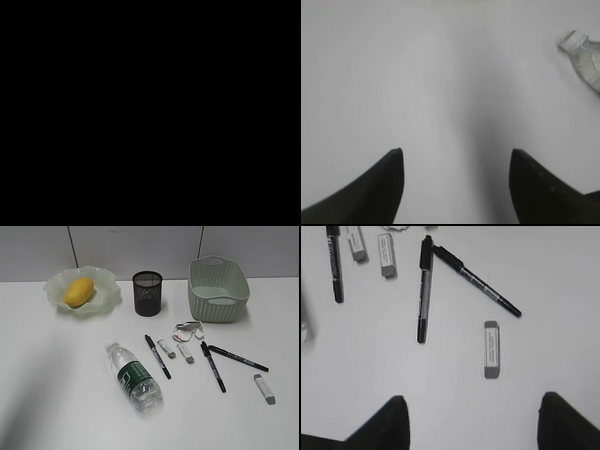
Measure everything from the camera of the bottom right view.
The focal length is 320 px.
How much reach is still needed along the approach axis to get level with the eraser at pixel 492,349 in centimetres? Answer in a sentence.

Along the gripper's pointing direction, the eraser at pixel 492,349 lies ahead of the fingertips by 23 centimetres.

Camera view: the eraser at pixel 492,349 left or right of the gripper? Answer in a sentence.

From the hand's current position, the eraser at pixel 492,349 is to the right.

